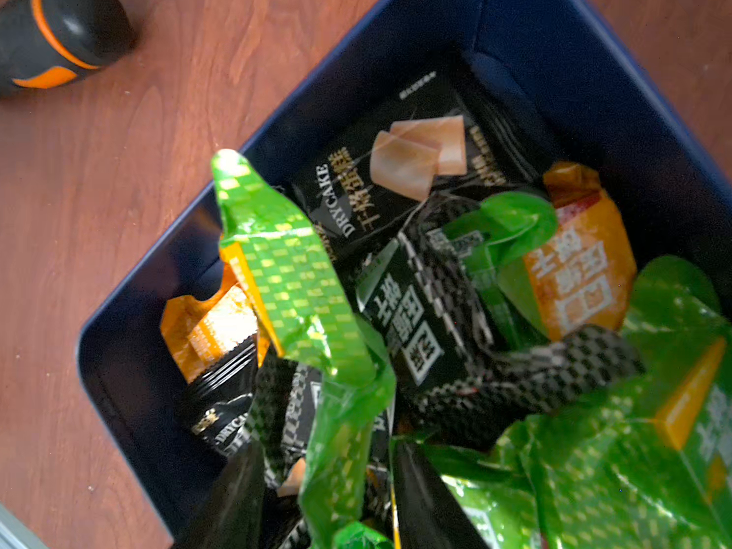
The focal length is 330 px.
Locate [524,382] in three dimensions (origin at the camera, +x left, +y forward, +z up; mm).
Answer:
(-40, 90, -26)

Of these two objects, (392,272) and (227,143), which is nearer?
(392,272)

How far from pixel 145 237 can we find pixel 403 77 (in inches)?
5.99

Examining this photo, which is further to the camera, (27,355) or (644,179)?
(27,355)

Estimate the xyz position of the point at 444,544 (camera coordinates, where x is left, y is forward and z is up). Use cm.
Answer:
(-1.5, 6.6, -4.9)

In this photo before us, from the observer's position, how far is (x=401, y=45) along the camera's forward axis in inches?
3.68

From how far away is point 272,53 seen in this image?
0.458ft

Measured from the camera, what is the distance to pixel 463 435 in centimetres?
11.1

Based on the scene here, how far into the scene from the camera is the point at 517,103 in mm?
121

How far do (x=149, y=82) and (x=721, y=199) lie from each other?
0.687 ft

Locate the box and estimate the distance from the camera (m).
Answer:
(129, 394), 0.128 m

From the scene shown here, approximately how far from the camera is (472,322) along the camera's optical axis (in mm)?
92

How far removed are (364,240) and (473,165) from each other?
4.0 centimetres

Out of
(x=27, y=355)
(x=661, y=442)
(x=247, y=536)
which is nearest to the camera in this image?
(x=247, y=536)

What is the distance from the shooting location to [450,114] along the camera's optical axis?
10.9 centimetres

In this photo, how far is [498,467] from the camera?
4.05 inches

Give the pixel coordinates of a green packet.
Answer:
(308,290)

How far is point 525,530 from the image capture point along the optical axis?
0.095 meters

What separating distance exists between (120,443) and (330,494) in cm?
9.3
